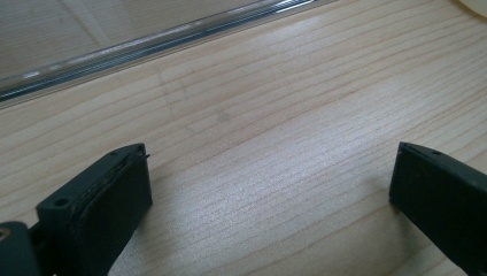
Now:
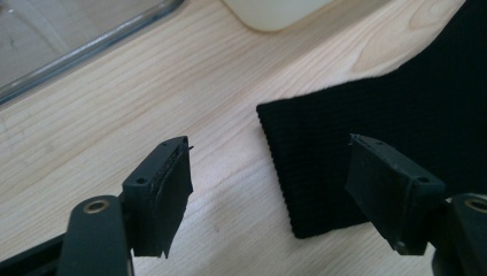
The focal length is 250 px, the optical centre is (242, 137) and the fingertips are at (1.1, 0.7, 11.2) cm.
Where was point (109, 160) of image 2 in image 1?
[313, 147]
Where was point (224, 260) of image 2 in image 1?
out of view
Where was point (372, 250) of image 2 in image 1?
out of view
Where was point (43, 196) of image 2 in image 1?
[219, 180]
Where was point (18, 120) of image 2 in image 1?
[178, 74]
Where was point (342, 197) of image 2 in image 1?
out of view
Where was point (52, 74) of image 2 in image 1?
[220, 27]
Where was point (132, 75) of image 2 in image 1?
[326, 45]
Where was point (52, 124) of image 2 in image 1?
[224, 86]
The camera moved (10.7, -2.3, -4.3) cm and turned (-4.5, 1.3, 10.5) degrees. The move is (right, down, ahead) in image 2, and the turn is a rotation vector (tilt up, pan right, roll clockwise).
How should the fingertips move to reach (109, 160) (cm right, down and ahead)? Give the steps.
In image 1: (313, 147)
Lens distortion: small
With the camera's turn undone = (313, 147) rotated by (4.5, -1.3, -10.5) degrees = (306, 115)
Parallax in x = 306 - 109 = 197 px
Pixels from centre = 306 - 242 = 64 px
Depth = (focal length · move right - pixels from centre · move ahead) / parallax = (250 · 10.7 - 64 · (-4.3)) / 197 = (2675 - (-275.2)) / 197 = 2950.2 / 197 = 15.0 cm
Right of the camera = (x - centre x) · depth / focal length = (109 - 242) · 15.0 / 250 = -8.0 cm
Down from the camera = (y - centre y) · depth / focal length = (160 - 137) · 15.0 / 250 = 1.4 cm
Offset = (right, down, depth) - fingertips = (-8.0, 1.4, 15.0) - (1.1, 0.7, 11.2) = (-9.1, 0.7, 3.8) cm
If I closed now, would that point be between the fingertips? no
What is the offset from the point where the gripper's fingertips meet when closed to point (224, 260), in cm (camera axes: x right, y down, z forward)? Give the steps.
In image 1: out of view, so can't triangulate
Depth ≈ 12.4 cm
Right of the camera = (x - centre x) · depth / focal length = (224 - 242) · 12.4 / 250 = -0.9 cm
Down from the camera = (y - centre y) · depth / focal length = (260 - 137) · 12.4 / 250 = 6.1 cm
Offset = (right, down, depth) - fingertips = (-0.9, 6.1, 12.4) - (1.1, 0.7, 11.2) = (-2.0, 5.4, 1.2) cm
If I closed now, would that point be between the fingertips? no
